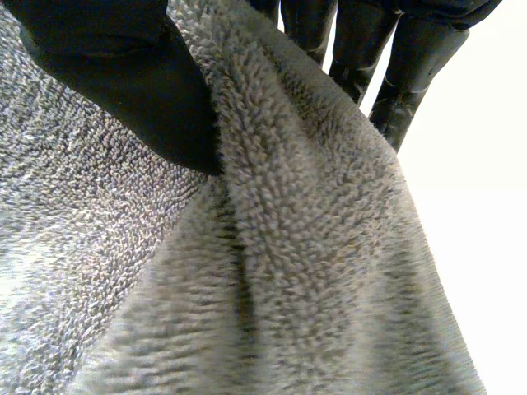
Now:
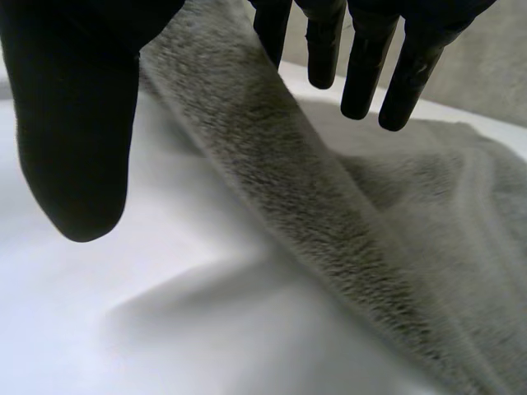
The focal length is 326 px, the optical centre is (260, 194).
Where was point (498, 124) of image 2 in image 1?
out of view
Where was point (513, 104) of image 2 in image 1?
out of view
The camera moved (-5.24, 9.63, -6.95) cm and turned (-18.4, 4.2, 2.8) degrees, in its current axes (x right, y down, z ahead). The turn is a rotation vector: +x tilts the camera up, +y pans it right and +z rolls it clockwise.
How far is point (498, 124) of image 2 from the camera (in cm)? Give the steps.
Same point in image 1: out of view, so can't triangulate
Estimated depth ≈ 50.6 cm
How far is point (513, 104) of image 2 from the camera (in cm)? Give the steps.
Same point in image 1: out of view, so can't triangulate
Estimated depth ≈ 51.3 cm
